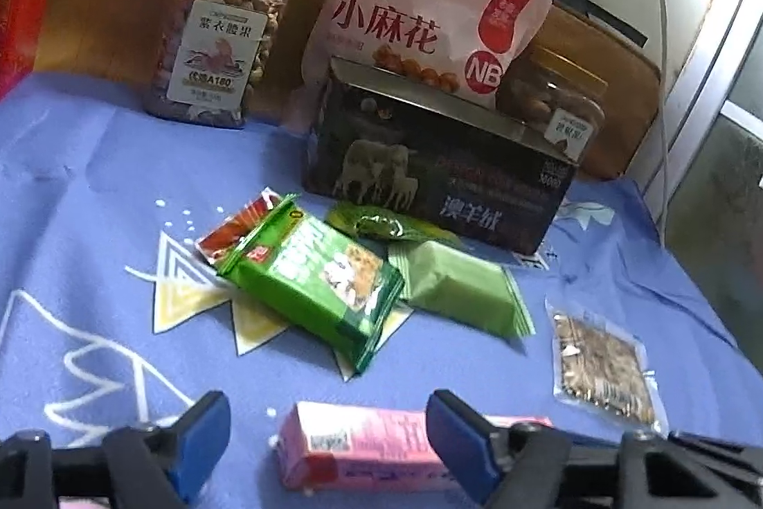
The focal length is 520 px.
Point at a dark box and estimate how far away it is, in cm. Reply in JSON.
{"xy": [437, 166], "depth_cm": 36.2}
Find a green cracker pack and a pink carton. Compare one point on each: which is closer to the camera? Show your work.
Green cracker pack: at (315, 282), depth ≈ 22.8 cm
Pink carton: at (358, 457), depth ≈ 15.7 cm
Comparison: 15.7 < 22.8
Closer: pink carton
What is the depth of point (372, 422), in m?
0.169
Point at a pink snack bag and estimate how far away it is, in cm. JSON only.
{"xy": [433, 7], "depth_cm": 42.0}
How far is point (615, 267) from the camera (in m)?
0.434
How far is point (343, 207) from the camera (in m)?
0.343
